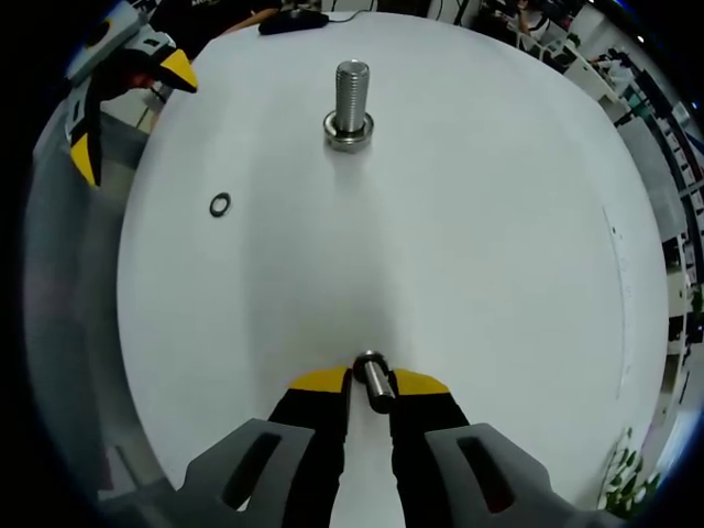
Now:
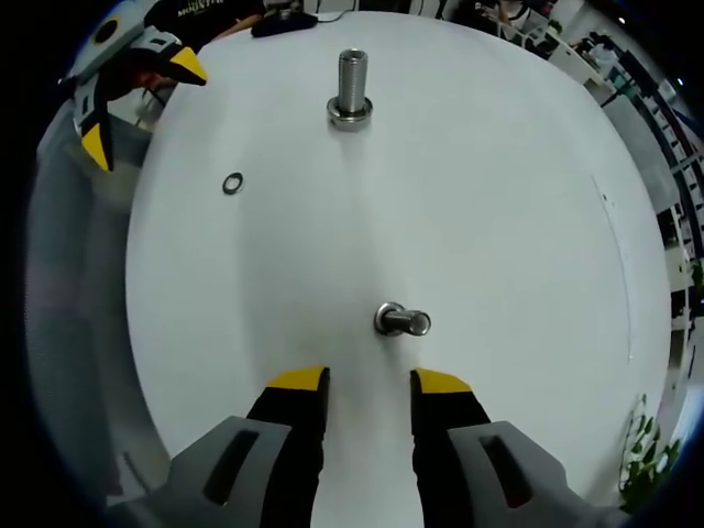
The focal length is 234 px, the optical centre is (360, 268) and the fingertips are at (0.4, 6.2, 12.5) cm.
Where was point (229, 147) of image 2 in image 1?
[222, 161]
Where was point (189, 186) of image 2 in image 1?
[179, 200]
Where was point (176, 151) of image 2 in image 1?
[170, 158]
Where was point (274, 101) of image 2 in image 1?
[270, 110]
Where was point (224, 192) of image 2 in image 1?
[211, 214]
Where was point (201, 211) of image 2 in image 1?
[191, 227]
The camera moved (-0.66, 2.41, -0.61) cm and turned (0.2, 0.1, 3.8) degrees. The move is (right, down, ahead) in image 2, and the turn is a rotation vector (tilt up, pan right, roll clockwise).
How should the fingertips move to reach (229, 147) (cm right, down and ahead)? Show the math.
Same point in image 1: (222, 161)
Lens distortion: too large to triangulate
Depth ≈ 15.6 cm
Right of the camera ≈ -11.1 cm
Down from the camera ≈ -10.2 cm
From the fingertips = (right, down, depth) − fingertips = (-11.1, -10.2, 15.6) − (0.4, 6.2, 12.5) = (-11.5, -16.4, 3.1) cm
Would closing now pinch that exact spot? no
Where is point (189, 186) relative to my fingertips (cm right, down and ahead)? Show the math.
Same point in image 1: (179, 200)
Lens distortion: too large to triangulate
Depth ≈ 14.8 cm
Right of the camera ≈ -14.2 cm
Down from the camera ≈ -6.9 cm
From the fingertips = (right, down, depth) − fingertips = (-14.2, -6.9, 14.8) − (0.4, 6.2, 12.5) = (-14.6, -13.1, 2.3) cm
Would closing now pinch that exact spot? no
